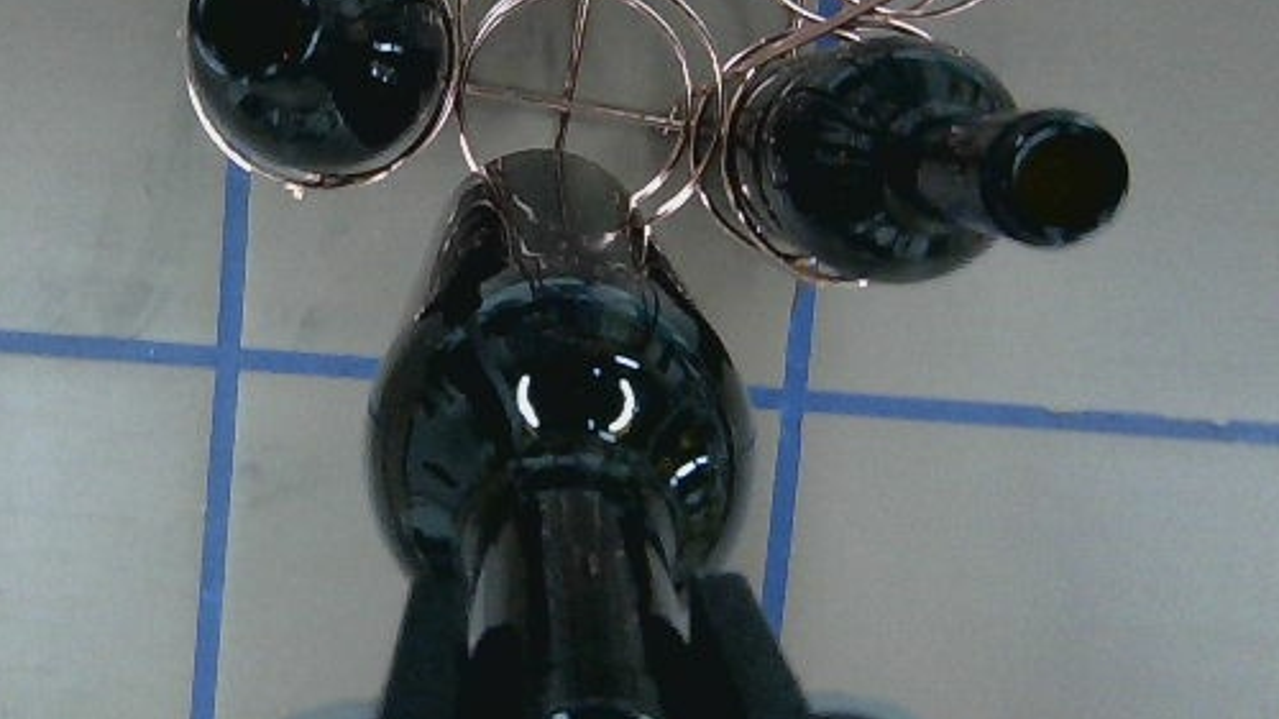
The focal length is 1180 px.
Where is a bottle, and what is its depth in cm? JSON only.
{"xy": [881, 157], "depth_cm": 31.1}
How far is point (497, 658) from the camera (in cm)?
13.6
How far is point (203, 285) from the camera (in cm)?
48.8
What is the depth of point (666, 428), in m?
0.198
